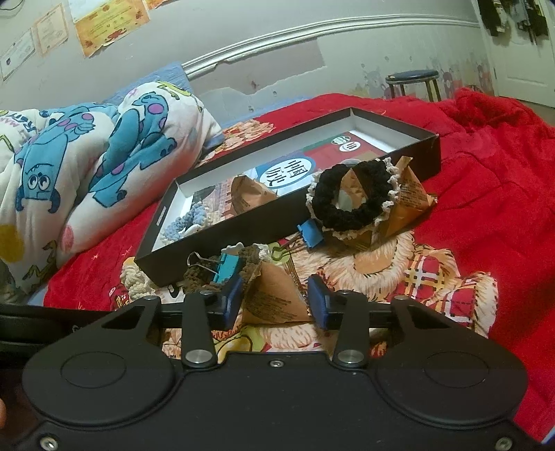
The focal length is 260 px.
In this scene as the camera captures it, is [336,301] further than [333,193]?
No

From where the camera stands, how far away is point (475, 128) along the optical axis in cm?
26.6

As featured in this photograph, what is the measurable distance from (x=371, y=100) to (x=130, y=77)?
1.10 meters

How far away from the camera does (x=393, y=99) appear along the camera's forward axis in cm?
55.4

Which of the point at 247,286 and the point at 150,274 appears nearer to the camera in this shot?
the point at 247,286

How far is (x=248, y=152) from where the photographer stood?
40.4cm

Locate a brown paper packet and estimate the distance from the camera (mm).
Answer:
(276, 295), 138 mm

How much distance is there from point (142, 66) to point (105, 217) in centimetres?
98.1

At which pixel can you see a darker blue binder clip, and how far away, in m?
(310,234), 0.213 m

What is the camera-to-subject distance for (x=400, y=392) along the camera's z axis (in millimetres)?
40

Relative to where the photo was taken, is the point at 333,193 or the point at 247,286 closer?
the point at 247,286

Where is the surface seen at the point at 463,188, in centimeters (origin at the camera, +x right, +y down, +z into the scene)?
(16.6, -2.7, 18.5)

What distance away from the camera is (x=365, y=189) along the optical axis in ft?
0.60

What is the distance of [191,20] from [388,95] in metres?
1.25

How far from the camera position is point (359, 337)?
0.211ft

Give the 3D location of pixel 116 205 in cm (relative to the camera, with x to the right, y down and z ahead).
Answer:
(-30.3, -2.6, 42.5)

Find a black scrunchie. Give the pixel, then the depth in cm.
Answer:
(352, 200), 18.4 cm

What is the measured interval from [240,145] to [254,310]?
484mm

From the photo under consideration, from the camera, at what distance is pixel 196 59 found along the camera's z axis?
1.05 meters

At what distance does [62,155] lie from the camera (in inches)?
14.66
